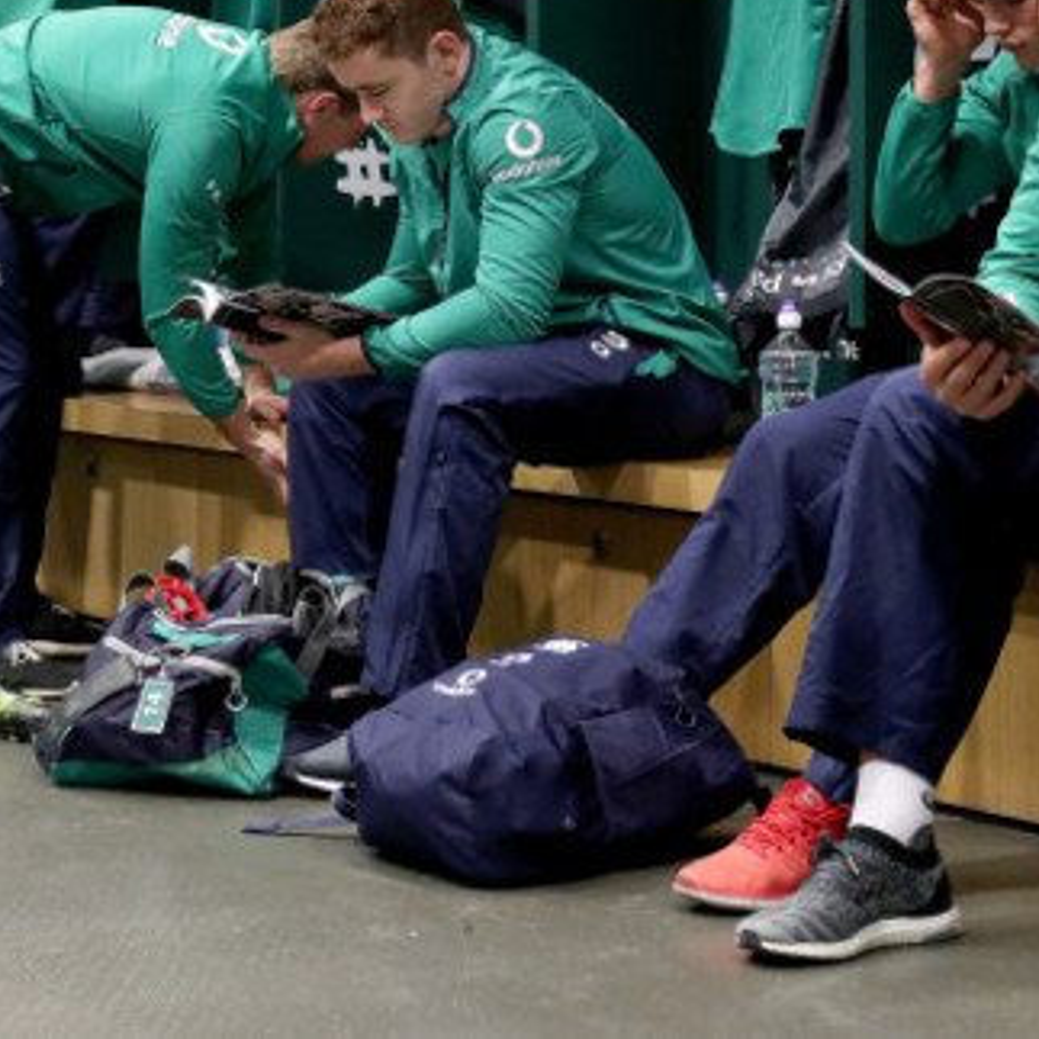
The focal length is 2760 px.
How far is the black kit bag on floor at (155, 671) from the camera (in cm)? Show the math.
Opposite edges: (59, 702), (304, 702)
Physical size ≈ 29.8 cm
Size in the image = 304 - 59 = 245 px
Depth = focal length × physical size / size in the image = 2760 × 29.8 / 245 = 335.7 cm
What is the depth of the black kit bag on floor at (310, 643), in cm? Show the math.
Opposite edges: (288, 562), (288, 756)
Physical size ≈ 24.6 cm
Size in the image = 756 - 562 = 194 px
Depth = focal length × physical size / size in the image = 2760 × 24.6 / 194 = 350.0 cm
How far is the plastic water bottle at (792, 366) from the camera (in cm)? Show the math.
Opposite edges: (785, 300), (785, 411)
Physical size ≈ 15.7 cm
Size in the image = 411 - 300 = 111 px
Depth = focal length × physical size / size in the image = 2760 × 15.7 / 111 = 390.4 cm
